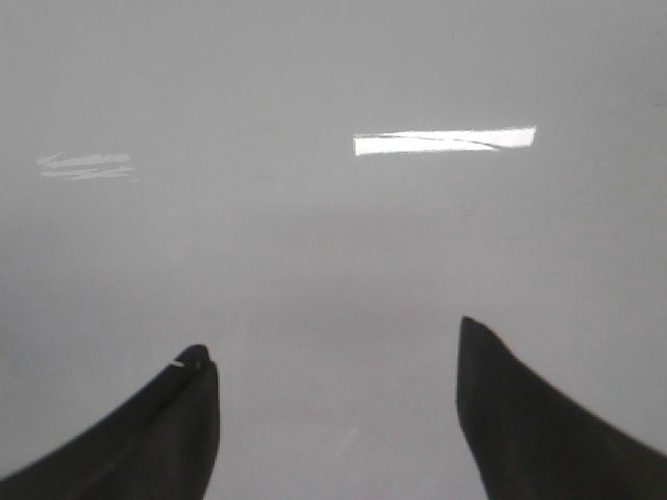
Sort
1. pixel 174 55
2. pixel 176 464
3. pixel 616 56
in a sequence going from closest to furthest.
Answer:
pixel 176 464 → pixel 616 56 → pixel 174 55

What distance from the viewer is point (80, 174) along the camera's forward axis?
0.407 metres

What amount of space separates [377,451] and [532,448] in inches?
13.89

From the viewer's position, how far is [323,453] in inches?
16.19

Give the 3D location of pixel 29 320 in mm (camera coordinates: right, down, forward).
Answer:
(-247, 68, 426)

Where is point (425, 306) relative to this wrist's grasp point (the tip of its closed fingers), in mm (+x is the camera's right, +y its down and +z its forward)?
(68, 20, 268)

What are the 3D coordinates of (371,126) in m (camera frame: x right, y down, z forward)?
(0.031, -0.082, 0.380)

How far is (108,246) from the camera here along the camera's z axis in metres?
0.410

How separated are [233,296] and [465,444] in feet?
0.692

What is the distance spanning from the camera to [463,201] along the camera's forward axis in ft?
1.230

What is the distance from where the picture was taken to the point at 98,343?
42.0 centimetres

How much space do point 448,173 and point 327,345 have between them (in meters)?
0.159

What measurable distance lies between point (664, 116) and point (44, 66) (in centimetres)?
45.6

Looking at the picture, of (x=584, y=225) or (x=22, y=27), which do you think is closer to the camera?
(x=584, y=225)

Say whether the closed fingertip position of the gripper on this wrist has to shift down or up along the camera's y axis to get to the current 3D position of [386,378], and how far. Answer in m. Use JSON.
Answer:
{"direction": "down", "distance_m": 0.076}

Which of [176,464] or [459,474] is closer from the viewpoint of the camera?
[176,464]

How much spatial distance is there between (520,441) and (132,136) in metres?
0.382

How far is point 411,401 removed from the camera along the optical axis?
39.5 cm

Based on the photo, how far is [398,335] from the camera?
0.389 meters

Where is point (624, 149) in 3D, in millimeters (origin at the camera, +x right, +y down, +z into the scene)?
(204, -61, 360)

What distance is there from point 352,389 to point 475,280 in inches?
4.95

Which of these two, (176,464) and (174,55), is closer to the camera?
(176,464)

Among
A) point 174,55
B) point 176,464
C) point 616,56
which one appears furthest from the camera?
point 174,55

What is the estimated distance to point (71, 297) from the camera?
0.418 meters

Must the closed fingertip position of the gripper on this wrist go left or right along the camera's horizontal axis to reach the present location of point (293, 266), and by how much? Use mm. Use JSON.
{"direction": "left", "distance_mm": 31}

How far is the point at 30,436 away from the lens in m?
0.440

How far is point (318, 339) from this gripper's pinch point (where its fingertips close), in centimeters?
28.5
